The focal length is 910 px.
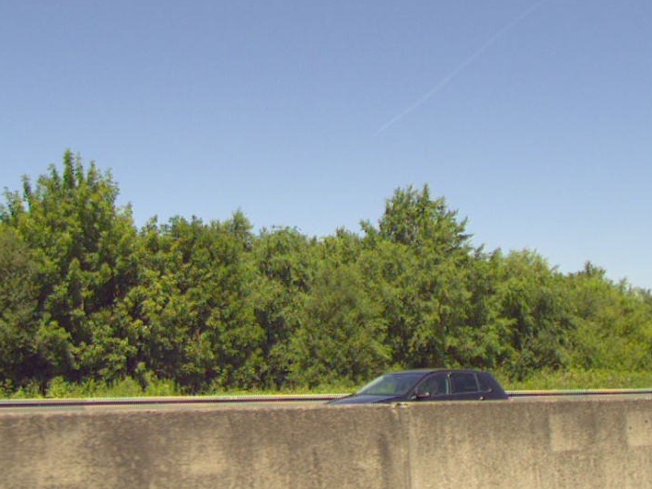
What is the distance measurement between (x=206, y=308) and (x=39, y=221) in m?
8.73

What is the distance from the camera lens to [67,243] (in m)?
39.6

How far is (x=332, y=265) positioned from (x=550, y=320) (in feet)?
58.8

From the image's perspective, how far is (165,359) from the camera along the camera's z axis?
45.2 m

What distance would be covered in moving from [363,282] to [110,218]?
67.9 feet

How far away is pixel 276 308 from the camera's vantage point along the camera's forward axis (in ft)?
193

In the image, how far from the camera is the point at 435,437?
5.41 m

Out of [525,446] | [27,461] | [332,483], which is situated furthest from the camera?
[525,446]

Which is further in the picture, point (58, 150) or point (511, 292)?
point (511, 292)

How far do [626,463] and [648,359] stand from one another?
4653 centimetres

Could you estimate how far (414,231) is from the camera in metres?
59.7

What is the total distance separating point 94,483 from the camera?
4.01 m

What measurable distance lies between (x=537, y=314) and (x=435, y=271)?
9.41 meters

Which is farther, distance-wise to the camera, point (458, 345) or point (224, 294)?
point (458, 345)

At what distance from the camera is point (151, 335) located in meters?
39.9

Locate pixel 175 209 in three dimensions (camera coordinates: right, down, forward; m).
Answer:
(-7.36, -1.64, 43.78)

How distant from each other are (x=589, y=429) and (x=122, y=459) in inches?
135

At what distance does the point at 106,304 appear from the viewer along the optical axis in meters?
39.6

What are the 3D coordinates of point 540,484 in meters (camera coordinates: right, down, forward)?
(1.33, 1.46, 5.86)

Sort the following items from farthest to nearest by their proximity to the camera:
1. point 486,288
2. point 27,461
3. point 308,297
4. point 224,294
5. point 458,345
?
point 486,288 → point 458,345 → point 308,297 → point 224,294 → point 27,461

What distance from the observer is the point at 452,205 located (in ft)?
206

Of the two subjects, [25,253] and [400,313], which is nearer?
[25,253]

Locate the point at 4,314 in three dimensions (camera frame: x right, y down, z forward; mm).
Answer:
(-13948, 2872, 37883)
